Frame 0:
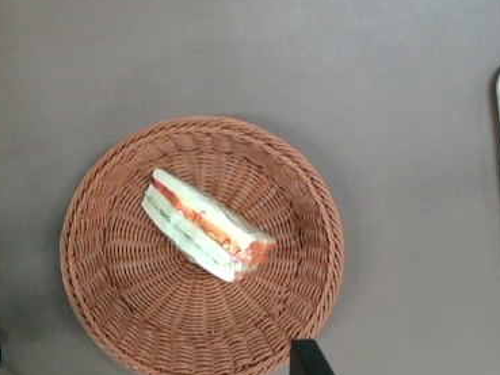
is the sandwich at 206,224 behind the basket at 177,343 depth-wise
No.
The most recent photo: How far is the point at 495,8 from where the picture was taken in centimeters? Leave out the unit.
57.8
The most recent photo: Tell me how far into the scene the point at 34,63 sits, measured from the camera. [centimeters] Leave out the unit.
54.9
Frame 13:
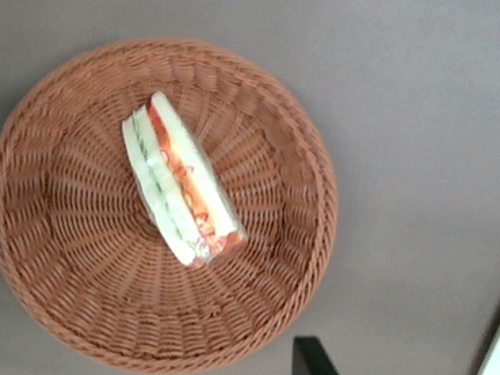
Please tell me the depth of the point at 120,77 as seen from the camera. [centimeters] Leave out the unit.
43.5
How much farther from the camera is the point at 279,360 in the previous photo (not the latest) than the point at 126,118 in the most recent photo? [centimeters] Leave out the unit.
11.5
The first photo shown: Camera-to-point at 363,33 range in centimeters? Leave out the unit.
57.2
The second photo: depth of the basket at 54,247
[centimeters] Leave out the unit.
47.6
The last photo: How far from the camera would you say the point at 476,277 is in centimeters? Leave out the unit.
52.8
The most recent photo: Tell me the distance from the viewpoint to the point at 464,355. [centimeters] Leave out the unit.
54.7
